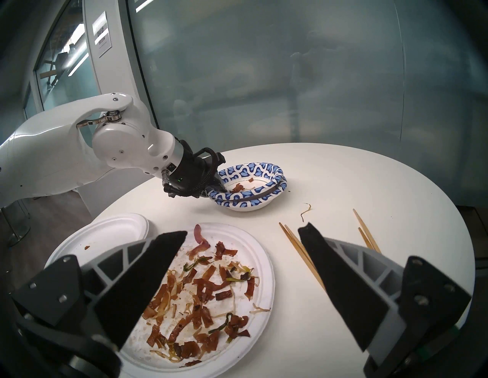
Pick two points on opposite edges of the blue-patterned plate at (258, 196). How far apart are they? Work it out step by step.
True size ≈ 17.0 cm
Opposite edges: (207, 193), (286, 181)
Size in the image = √((286 − 207)² + (193 − 181)²) = 80 px
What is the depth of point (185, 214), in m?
0.438
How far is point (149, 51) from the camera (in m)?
0.975
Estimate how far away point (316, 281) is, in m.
0.234
